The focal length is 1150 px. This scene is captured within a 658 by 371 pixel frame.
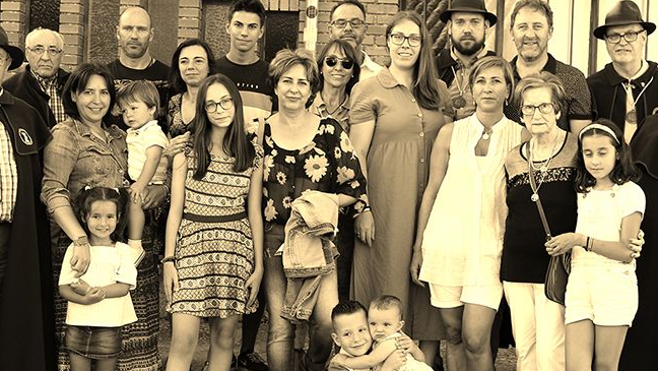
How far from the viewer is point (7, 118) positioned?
579cm

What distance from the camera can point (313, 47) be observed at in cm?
893

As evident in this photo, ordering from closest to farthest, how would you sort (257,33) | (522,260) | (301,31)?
(522,260) → (257,33) → (301,31)

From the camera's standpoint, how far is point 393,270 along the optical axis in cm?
580

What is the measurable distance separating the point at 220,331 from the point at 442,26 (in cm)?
447

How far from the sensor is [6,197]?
18.7 ft

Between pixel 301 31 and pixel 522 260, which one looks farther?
pixel 301 31

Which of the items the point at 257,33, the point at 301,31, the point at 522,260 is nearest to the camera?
the point at 522,260

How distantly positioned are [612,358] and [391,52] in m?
1.88

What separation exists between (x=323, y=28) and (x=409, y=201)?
347cm

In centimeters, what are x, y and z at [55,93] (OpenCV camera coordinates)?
(-151, -51, 642)

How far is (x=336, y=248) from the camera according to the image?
18.8 feet

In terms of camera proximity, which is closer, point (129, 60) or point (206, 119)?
point (206, 119)

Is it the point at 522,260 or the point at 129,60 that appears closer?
the point at 522,260

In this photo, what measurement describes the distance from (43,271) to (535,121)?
252 cm

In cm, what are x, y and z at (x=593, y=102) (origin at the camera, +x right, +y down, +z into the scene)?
(139, -44, 600)

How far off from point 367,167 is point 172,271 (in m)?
1.14

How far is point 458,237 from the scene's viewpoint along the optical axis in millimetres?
5556

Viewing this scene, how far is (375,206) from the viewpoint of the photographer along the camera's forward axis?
19.2 feet

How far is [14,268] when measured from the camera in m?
5.67

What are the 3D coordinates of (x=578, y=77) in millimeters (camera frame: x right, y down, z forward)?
(1281, -553, 5862)

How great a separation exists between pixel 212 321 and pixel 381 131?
1.27 metres

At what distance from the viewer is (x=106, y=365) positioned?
5.65 m
